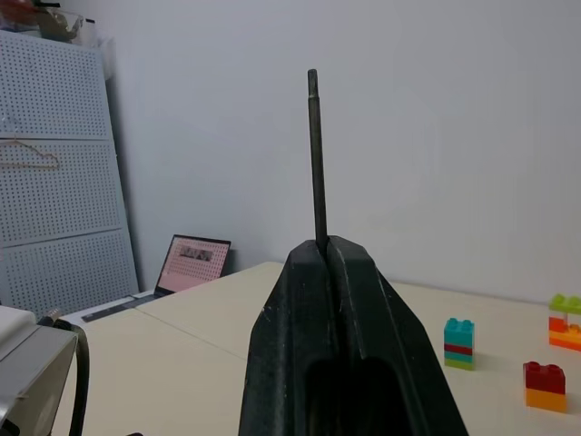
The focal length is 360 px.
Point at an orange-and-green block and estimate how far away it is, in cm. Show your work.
Location: (564, 333)
Edges: (564, 296), (564, 347)
Apparent span = 347 − 296 = 51 px
Real span ≈ 6.2 cm
Distance = focal length × real span ÷ apparent span = 360 × 6.2 ÷ 51 = 43.8 cm
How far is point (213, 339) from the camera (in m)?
0.553
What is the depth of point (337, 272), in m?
0.078
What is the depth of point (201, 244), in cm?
114.7
